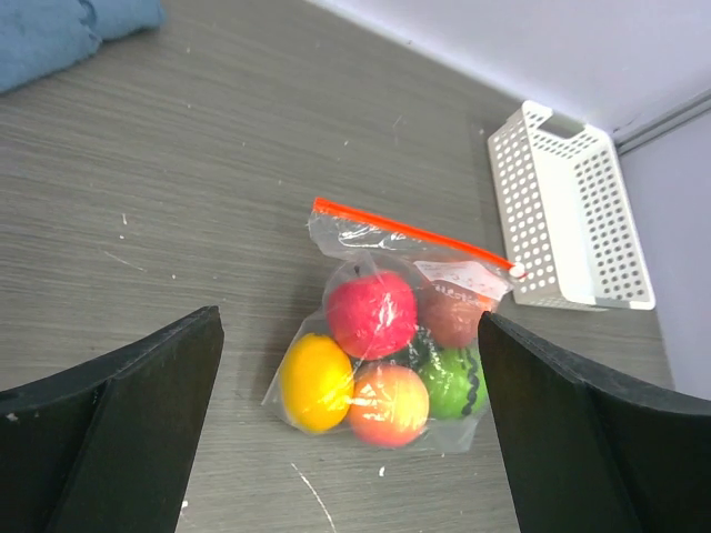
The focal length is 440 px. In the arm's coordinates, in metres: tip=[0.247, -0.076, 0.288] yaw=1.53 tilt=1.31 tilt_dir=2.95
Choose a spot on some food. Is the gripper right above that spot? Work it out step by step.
Food: at (371, 313)
Going straight down, the gripper lands at: (197, 392)
Offset right in the picture ≈ 0.107 m
Offset up in the picture ≈ 0.057 m
Picture right, in the arm's axes = (cos(yaw), sin(yaw)) = (cos(1.53), sin(1.53)) = (0.041, 0.999)
Picture up, in the arm's axes = (-sin(yaw), cos(yaw)) = (-0.999, 0.041)
Move = offset right · picture right + offset up · picture up = 0.107 · (0.041, 0.999) + 0.057 · (-0.999, 0.041) = (-0.053, 0.109) m
New position = tip + move = (0.247, -0.076) + (-0.053, 0.109) = (0.194, 0.033) m
Length of the move = √((-0.053)² + 0.109²) = 0.121 m
Lined up (within 0.02 m)? 0.121 ≥ 0.02, so no
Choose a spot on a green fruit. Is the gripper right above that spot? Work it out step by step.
Green fruit: at (454, 382)
Going straight down, the gripper lands at: (197, 392)
Offset right in the picture ≈ 0.216 m
Offset up in the picture ≈ 0.014 m
Picture right, in the arm's axes = (cos(yaw), sin(yaw)) = (cos(1.53), sin(1.53)) = (0.041, 0.999)
Picture up, in the arm's axes = (-sin(yaw), cos(yaw)) = (-0.999, 0.041)
Move = offset right · picture right + offset up · picture up = 0.216 · (0.041, 0.999) + 0.014 · (-0.999, 0.041) = (-0.005, 0.216) m
New position = tip + move = (0.247, -0.076) + (-0.005, 0.216) = (0.242, 0.140) m
Length of the move = √((-0.005)² + 0.216²) = 0.216 m
Lined up (within 0.02 m)? 0.216 ≥ 0.02, so no
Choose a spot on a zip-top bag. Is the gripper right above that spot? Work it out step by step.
Zip-top bag: at (389, 333)
Going straight down, the gripper lands at: (197, 392)
Offset right in the picture ≈ 0.126 m
Offset up in the picture ≈ 0.044 m
Picture right, in the arm's axes = (cos(yaw), sin(yaw)) = (cos(1.53), sin(1.53)) = (0.041, 0.999)
Picture up, in the arm's axes = (-sin(yaw), cos(yaw)) = (-0.999, 0.041)
Move = offset right · picture right + offset up · picture up = 0.126 · (0.041, 0.999) + 0.044 · (-0.999, 0.041) = (-0.039, 0.128) m
New position = tip + move = (0.247, -0.076) + (-0.039, 0.128) = (0.208, 0.052) m
Length of the move = √((-0.039)² + 0.128²) = 0.134 m
Lined up (within 0.02 m)? 0.134 ≥ 0.02, so no
